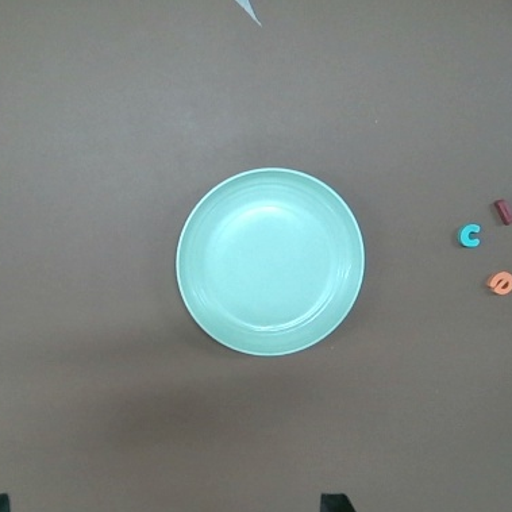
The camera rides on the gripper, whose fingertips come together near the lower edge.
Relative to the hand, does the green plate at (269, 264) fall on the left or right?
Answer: right
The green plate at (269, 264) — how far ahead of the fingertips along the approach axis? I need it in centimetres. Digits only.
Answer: 41
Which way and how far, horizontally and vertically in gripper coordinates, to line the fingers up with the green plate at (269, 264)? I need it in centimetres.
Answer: 8 right and 7 up
